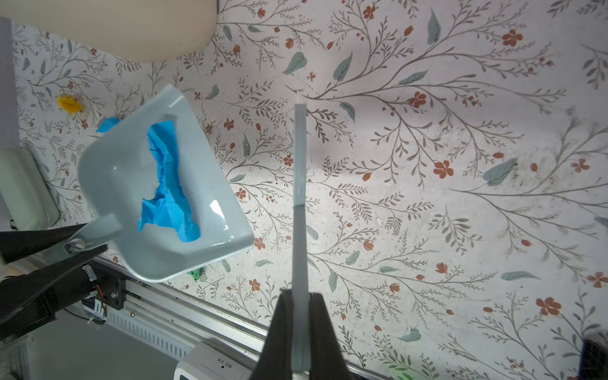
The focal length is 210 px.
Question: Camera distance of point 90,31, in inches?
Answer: 9.3in

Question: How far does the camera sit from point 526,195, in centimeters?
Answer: 21.1cm

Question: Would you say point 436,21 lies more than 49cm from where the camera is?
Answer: No

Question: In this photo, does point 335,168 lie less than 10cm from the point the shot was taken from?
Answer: No

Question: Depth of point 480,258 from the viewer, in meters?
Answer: 0.228m

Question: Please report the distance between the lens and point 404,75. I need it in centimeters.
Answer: 23.3cm

